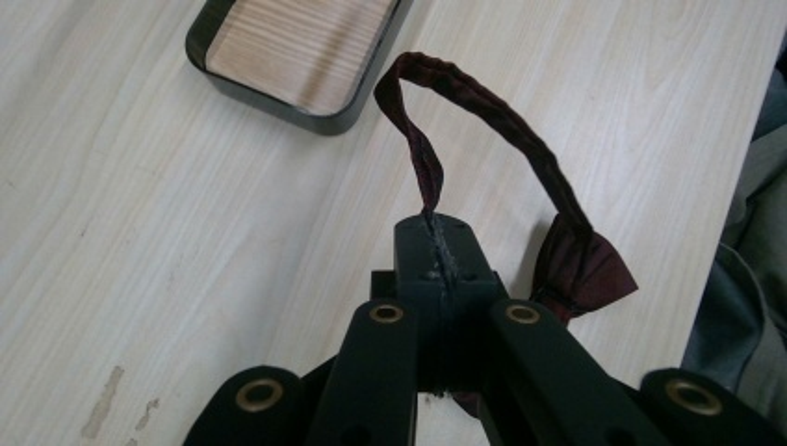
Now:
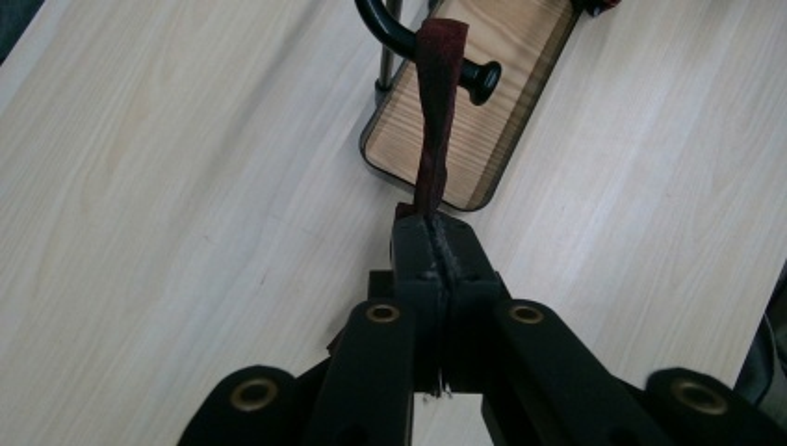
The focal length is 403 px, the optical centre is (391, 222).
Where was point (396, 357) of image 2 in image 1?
on the gripper
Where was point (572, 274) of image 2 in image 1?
[478, 198]
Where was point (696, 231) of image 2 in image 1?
[631, 138]
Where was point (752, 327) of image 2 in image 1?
[708, 251]
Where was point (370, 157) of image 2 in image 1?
[211, 68]
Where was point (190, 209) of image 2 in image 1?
out of view
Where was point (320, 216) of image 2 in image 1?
[157, 147]
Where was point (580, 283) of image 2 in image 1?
[488, 209]
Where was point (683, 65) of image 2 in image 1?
out of view
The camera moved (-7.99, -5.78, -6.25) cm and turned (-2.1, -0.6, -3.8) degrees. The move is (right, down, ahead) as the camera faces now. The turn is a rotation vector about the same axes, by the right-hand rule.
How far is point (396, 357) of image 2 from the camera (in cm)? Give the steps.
Match in image 1: it moves with the camera, so can't triangulate
Depth by eye ≈ 6.1 cm
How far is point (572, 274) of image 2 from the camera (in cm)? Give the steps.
Match in image 1: (478, 198)
Lens distortion: small
Without the rotation = (478, 198) rotated by (2.1, 0.6, 3.8) degrees = (485, 189)
Disparity in x = 485 − 572 = -87 px
Pixels from centre = 485 − 391 = 94 px
Depth = (focal length × move right − pixels from centre × move ahead) / disparity = (403 × (-7.99) − 94 × (-6.25)) / (-87) = (-3219.97 − (-587.5)) / (-87) = -2632.47 / (-87) = 30.3 cm
